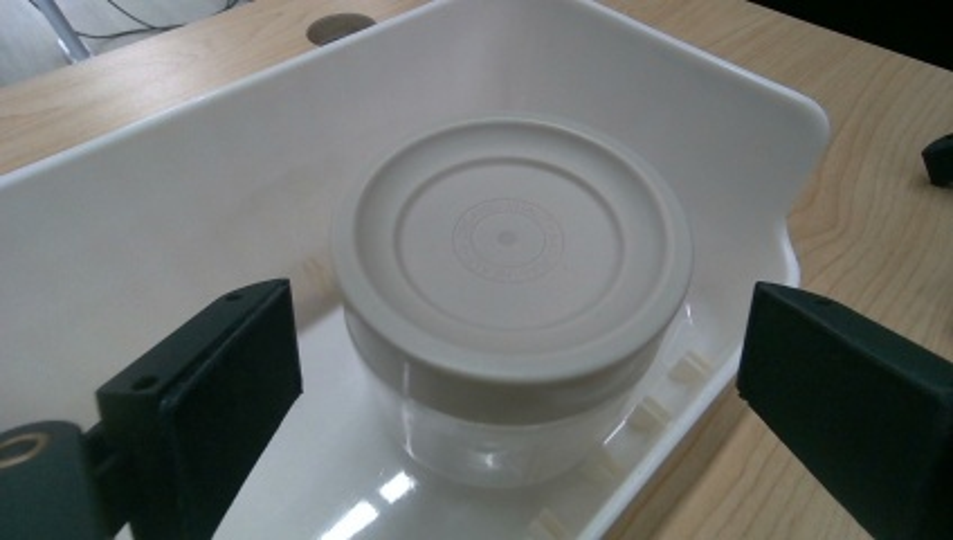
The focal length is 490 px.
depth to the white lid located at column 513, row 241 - 4.4 in
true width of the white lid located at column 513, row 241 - 2.9 in
